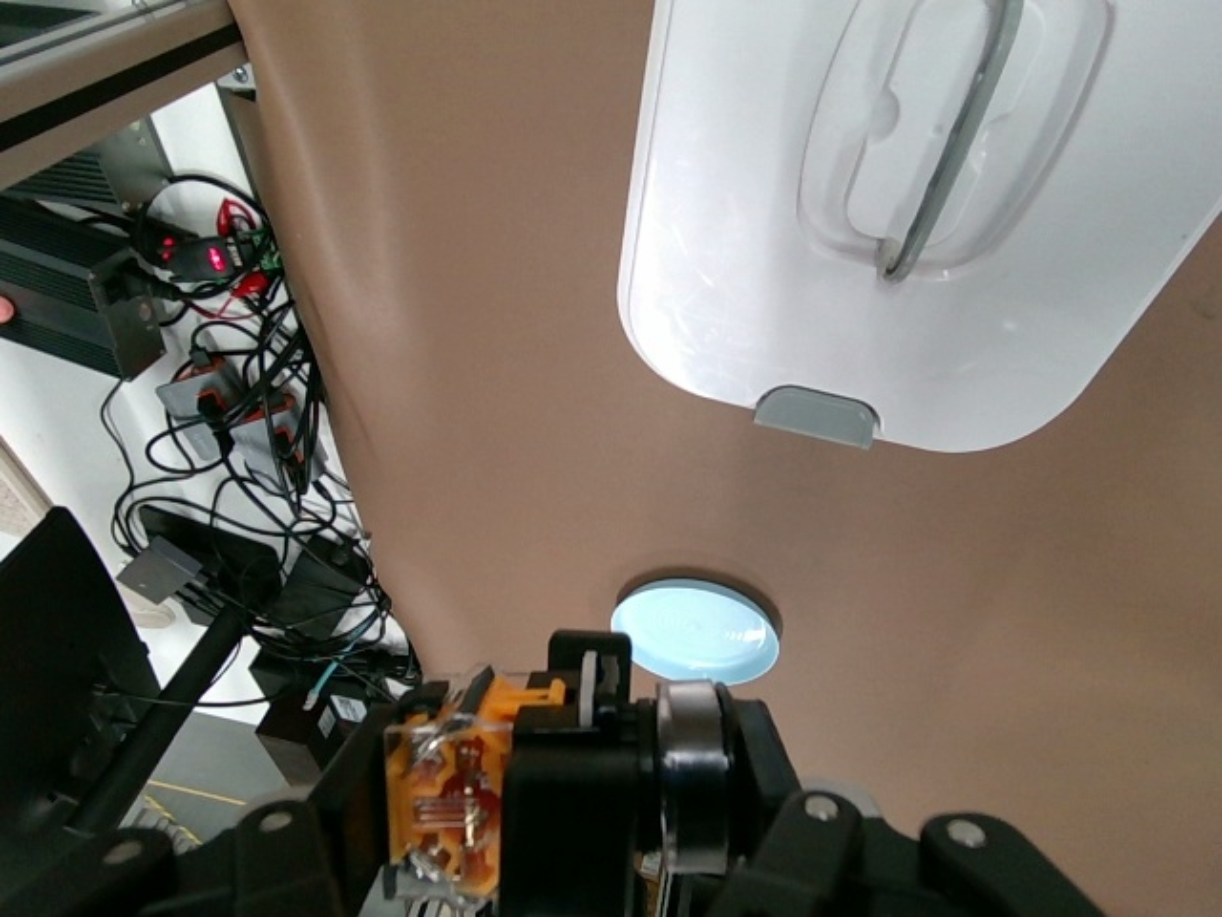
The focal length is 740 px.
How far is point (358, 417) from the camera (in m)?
0.697
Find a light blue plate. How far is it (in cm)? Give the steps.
Location: (694, 629)
Edges: (611, 624), (775, 635)
Size in pixels = √((775 - 611)² + (635 - 624)²) = 164 px
Physical size ≈ 18.0 cm
Depth = focal length · physical size / size in pixels = 740 · 18.0 / 164 = 81.2 cm
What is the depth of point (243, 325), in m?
0.657
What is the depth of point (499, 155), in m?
0.496
